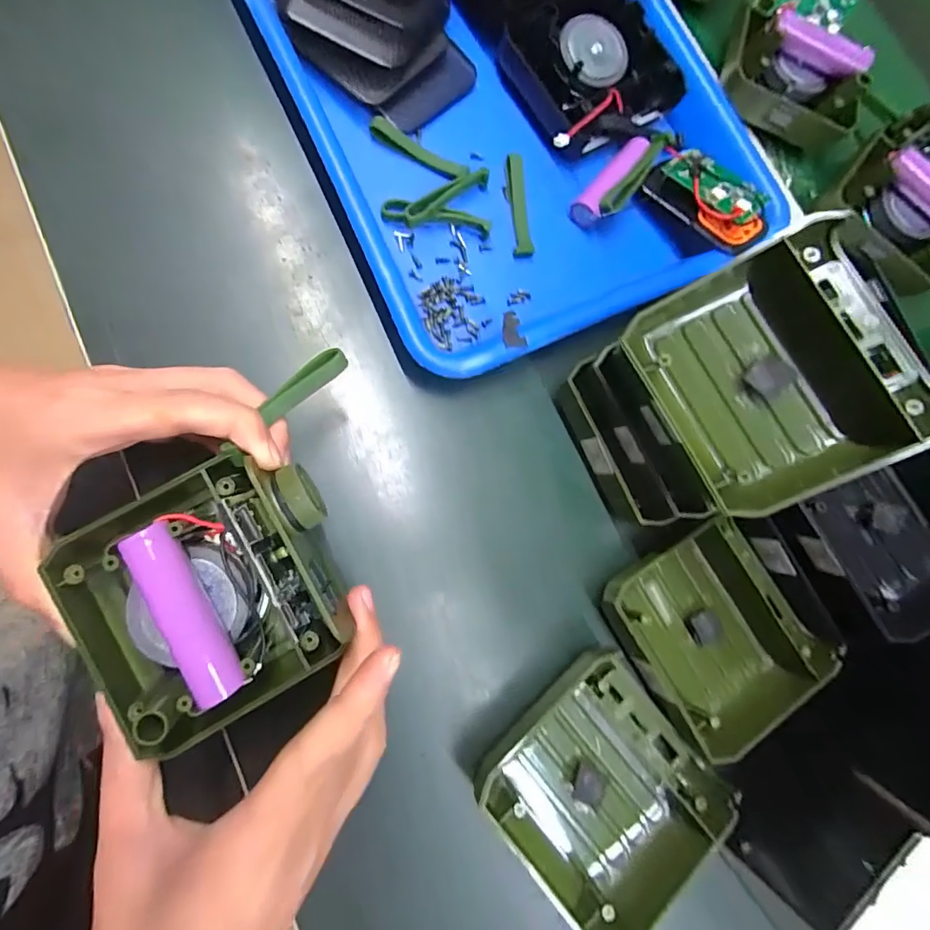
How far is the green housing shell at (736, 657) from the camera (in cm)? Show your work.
Edge pixels: (645, 559), (779, 726)
Actual size: about 10.7 cm
Apparent size = sqrt((779 - 645)^2 + (726 - 559)^2) = 214 px
Focal length: about 510 px
Distance from the camera = focal length * actual size / apparent size = 510 * 10.7 / 214 = 25.5 cm
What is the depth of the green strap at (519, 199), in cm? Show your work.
Edge pixels: (511, 153), (525, 257)
Actual size: about 6.3 cm
Apparent size = sqrt((525 - 511)^2 + (257 - 153)^2) = 105 px
Distance from the camera = focal length * actual size / apparent size = 510 * 6.3 / 105 = 30.6 cm
